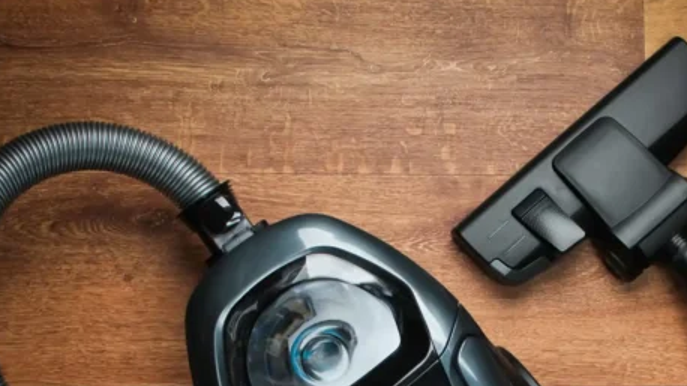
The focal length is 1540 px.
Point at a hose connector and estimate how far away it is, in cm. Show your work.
Location: (218, 220)
Edges: (200, 199), (239, 242)
Apparent size = √((239 − 200)² + (242 − 199)²) = 58 px
Actual size ≈ 4.8 cm
Distance = focal length × actual size / apparent size = 1540 × 4.8 / 58 = 127.4 cm
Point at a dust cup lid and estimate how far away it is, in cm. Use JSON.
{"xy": [317, 346], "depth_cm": 120.2}
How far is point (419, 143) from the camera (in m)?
1.446
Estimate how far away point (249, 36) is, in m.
1.451
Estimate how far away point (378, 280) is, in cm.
121.3
